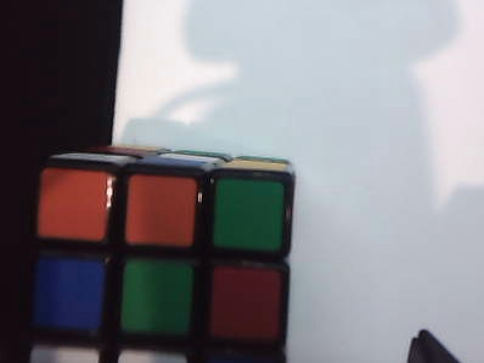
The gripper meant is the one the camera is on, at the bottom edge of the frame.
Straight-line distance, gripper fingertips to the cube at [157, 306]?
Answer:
approximately 2.6 cm
